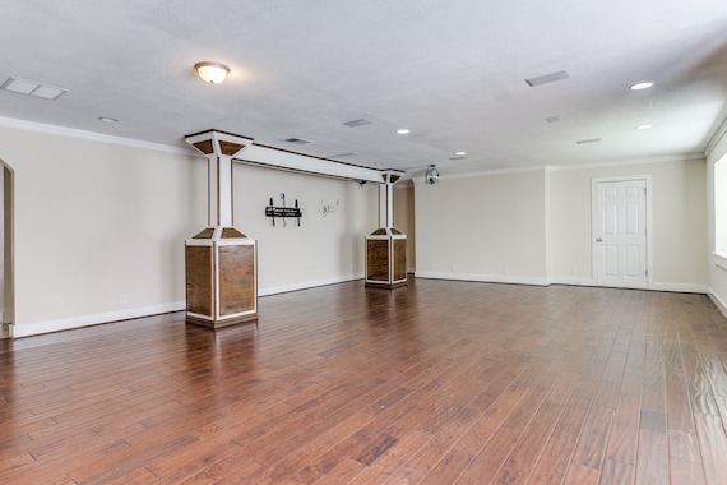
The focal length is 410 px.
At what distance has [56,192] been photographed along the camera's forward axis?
191 inches

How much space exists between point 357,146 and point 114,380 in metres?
4.41

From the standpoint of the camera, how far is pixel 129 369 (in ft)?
11.5

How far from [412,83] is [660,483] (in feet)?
10.4

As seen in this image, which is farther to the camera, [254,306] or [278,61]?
[254,306]

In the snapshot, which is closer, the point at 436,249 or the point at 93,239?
the point at 93,239

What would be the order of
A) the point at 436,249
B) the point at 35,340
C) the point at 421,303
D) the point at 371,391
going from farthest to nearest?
the point at 436,249
the point at 421,303
the point at 35,340
the point at 371,391

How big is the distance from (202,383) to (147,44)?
2513 mm

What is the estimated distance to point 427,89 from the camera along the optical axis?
12.6 feet

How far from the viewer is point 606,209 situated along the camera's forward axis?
319 inches

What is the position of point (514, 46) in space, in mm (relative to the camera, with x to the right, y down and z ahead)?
(1078, -1403, 2967)

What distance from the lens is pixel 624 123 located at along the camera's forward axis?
5160 millimetres

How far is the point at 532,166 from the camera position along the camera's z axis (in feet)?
27.7

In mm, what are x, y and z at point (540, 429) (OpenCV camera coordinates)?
(1032, 1095, 2462)

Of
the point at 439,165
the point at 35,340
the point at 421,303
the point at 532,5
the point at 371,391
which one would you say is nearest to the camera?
the point at 532,5

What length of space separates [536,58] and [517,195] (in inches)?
232

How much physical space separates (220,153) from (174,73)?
197 cm

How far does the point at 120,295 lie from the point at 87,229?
0.99 metres

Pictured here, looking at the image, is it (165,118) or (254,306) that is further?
(254,306)

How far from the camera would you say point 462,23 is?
2.62 m

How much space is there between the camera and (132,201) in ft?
18.3

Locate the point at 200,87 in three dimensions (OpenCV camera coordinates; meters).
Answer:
(-1.46, -1.39, 3.60)

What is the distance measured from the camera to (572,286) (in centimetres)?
831
